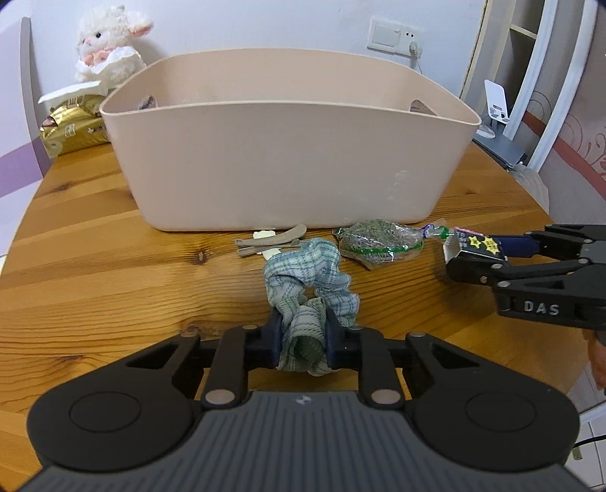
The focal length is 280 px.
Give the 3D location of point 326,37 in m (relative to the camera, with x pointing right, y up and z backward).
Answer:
(0.054, 0.486, -0.526)

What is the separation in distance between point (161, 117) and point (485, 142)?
2.329ft

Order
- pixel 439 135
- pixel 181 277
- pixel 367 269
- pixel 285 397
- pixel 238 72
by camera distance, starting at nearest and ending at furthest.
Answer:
pixel 285 397, pixel 439 135, pixel 181 277, pixel 367 269, pixel 238 72

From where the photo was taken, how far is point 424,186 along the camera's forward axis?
211 millimetres

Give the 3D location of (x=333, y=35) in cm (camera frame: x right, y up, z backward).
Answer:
(7.1, 49.5, -52.4)

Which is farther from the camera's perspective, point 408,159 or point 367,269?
point 367,269

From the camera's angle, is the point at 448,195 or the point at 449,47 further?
the point at 449,47

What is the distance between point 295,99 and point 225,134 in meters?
0.215

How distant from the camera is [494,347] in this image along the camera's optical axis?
0.595ft

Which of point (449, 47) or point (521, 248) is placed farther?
point (449, 47)

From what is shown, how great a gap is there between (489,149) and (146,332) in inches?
28.93

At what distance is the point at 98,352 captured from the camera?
15.2 centimetres

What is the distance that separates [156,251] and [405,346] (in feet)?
0.670

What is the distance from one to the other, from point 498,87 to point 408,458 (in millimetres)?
821

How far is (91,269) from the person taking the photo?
19.5 centimetres

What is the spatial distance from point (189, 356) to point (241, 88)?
324 millimetres

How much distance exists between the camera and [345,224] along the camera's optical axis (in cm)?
23.6

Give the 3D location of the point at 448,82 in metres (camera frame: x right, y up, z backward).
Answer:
(0.458, 0.519, -0.699)

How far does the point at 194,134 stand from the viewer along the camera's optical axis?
0.149 m

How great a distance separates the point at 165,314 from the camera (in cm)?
18.0

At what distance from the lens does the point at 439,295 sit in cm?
21.2

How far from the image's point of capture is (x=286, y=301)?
13.9 cm

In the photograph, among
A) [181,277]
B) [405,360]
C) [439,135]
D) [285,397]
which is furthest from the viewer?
[181,277]
